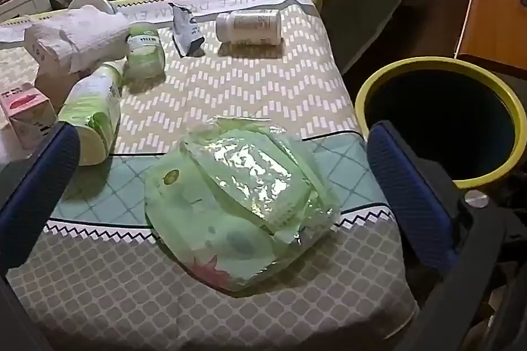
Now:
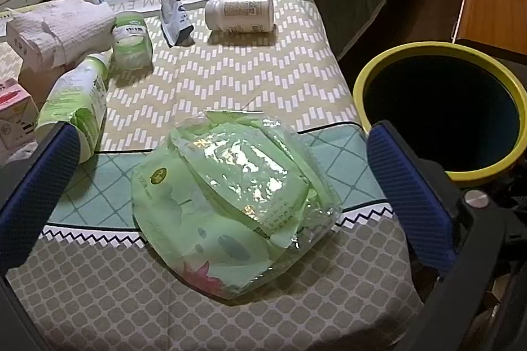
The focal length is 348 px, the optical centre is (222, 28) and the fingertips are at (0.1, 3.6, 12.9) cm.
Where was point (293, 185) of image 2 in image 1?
[296, 187]
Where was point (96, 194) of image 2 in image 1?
[110, 194]
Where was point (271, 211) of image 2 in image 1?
[275, 210]
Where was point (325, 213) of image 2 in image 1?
[326, 213]
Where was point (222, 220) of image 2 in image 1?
[230, 218]
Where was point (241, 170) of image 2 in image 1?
[248, 172]
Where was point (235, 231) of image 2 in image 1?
[242, 228]
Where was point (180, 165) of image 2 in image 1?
[192, 167]
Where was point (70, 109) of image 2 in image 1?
[88, 113]
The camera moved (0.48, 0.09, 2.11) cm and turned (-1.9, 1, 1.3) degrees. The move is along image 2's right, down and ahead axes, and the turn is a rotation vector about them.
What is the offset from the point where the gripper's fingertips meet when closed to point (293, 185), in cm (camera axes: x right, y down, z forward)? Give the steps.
Match in image 1: (296, 187)
Lens distortion: too large to triangulate
Depth ≈ 20.7 cm
Right of the camera ≈ 4.6 cm
Down from the camera ≈ 10.3 cm
From the fingertips = (right, down, depth) − fingertips = (4.6, 10.3, 20.7) − (0.1, 3.6, 12.9) = (4.5, 6.7, 7.8) cm
If I closed now, would that point be between the fingertips? no
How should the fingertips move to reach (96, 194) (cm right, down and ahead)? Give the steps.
Match in image 1: (110, 194)
Lens distortion: too large to triangulate
Depth ≈ 25.6 cm
Right of the camera ≈ -10.7 cm
Down from the camera ≈ 14.1 cm
From the fingertips = (right, down, depth) − fingertips = (-10.7, 14.1, 25.6) − (0.1, 3.6, 12.9) = (-10.8, 10.5, 12.7) cm
If I closed now, would that point be between the fingertips? no
